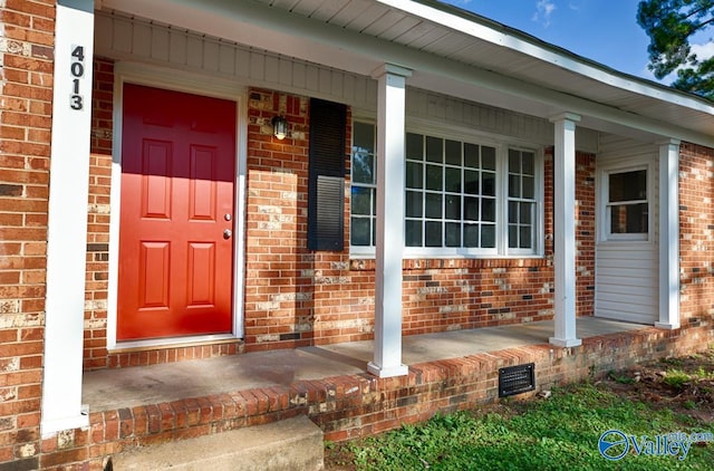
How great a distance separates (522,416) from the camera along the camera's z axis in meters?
3.31

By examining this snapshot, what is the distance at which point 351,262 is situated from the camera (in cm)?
409

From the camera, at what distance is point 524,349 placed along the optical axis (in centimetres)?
387

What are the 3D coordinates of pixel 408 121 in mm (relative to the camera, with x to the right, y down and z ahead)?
(541, -1192, 4535)

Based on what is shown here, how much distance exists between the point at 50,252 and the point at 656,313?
613 centimetres

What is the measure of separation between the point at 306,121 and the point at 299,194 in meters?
0.67

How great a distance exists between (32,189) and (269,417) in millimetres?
1745

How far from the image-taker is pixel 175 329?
134 inches

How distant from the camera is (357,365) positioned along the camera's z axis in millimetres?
3297

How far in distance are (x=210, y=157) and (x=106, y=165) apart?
75cm

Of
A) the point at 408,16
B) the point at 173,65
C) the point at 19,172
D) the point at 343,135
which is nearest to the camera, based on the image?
the point at 19,172

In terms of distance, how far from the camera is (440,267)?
4.61 m

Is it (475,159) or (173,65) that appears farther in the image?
(475,159)

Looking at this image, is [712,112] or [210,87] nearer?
[210,87]

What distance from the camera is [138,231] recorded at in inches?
129

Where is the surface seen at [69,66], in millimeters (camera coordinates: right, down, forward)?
(-1407, -828, 2131)

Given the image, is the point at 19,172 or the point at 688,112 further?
the point at 688,112

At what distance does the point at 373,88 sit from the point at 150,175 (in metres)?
2.16

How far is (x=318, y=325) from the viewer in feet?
12.9

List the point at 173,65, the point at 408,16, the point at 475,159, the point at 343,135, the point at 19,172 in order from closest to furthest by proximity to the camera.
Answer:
the point at 19,172 < the point at 408,16 < the point at 173,65 < the point at 343,135 < the point at 475,159

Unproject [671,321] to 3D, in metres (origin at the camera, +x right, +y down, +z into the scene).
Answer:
(3.67, 1.01, 5.08)

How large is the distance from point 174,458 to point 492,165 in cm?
447

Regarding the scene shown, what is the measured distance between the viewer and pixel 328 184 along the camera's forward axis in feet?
13.0
